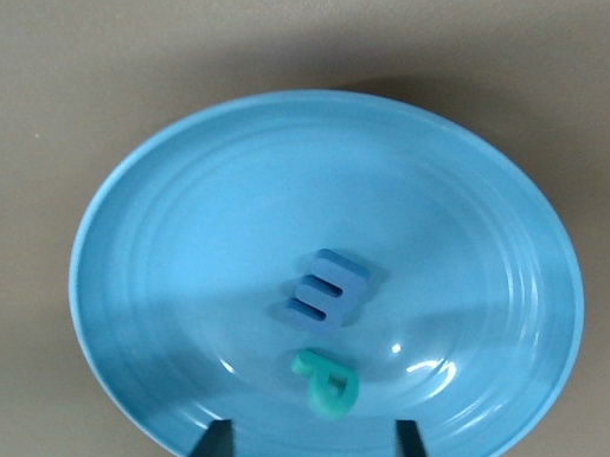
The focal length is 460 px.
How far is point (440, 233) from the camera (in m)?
0.176
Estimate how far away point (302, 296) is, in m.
0.190
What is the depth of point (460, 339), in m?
0.200
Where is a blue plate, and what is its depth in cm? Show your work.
Location: (197, 216)
Edge pixels: (69, 296), (583, 296)
Size in pixels = 583 - 69 = 514 px
Real size: about 18.9 cm
Distance from the camera = focal length * real size / size in pixels = 460 * 18.9 / 514 = 16.9 cm
